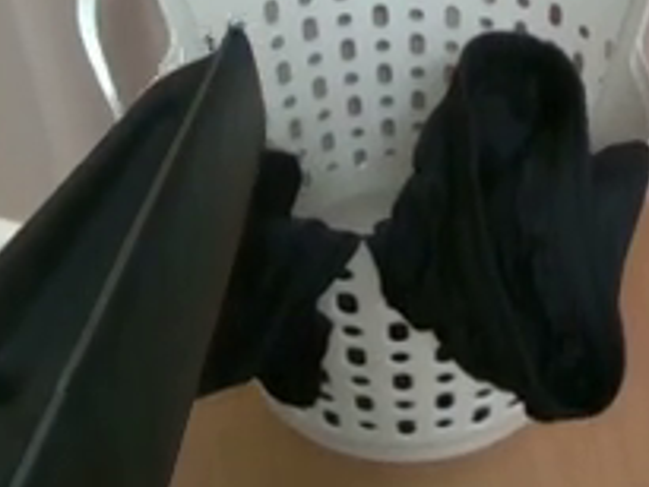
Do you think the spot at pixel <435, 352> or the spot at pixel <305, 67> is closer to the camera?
That's the spot at pixel <435, 352>.
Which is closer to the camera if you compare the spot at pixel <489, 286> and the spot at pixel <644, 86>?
The closer one is the spot at pixel <489, 286>.
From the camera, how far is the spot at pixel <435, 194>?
Close to 667 millimetres.
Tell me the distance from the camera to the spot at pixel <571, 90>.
It's about 670 millimetres away.
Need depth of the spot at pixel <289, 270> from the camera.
Around 678 millimetres.
